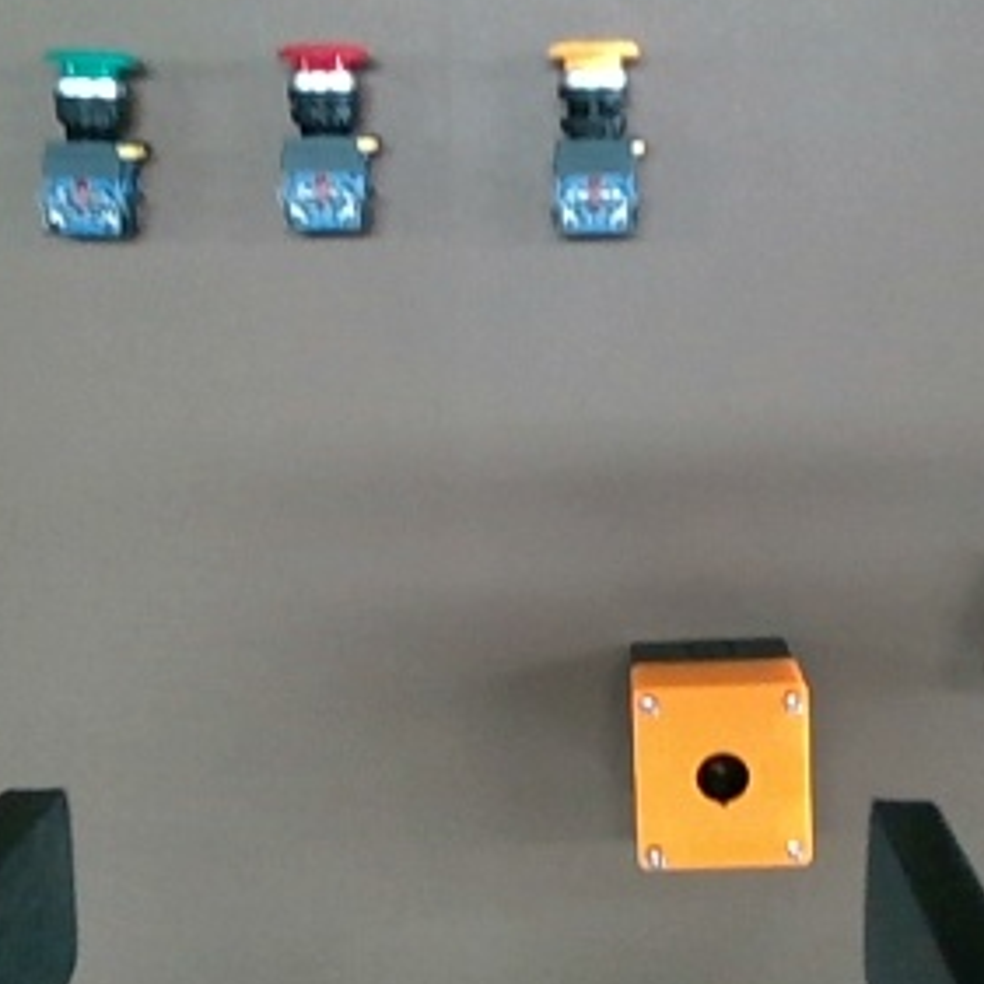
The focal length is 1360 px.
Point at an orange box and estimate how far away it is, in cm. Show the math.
Pixel: (716, 705)
Endpoints: (718, 641), (723, 865)
Size in the image = √((723 - 718)² + (865 - 641)²) = 224 px
Actual size ≈ 9.3 cm
Distance = focal length × actual size / size in the image = 1360 × 9.3 / 224 = 56.5 cm
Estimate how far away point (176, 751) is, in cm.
62.7
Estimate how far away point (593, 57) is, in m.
0.563
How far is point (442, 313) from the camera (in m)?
0.603
